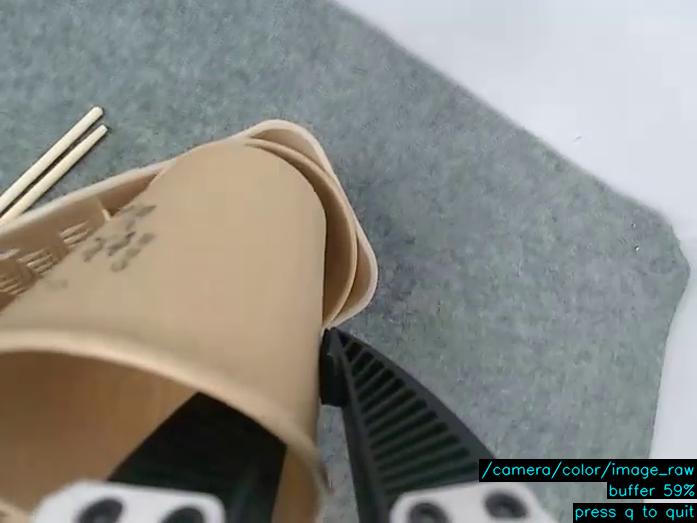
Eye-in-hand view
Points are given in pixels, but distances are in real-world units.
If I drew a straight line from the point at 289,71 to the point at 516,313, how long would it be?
27.2 centimeters.
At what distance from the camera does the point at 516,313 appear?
42.6 centimeters.
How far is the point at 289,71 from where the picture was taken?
36.9 centimeters.
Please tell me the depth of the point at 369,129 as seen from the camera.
39.4 centimeters.
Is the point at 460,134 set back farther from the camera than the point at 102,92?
Yep.
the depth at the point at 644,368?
48.3 centimeters.
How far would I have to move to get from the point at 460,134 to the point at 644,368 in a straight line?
29.2 centimeters.
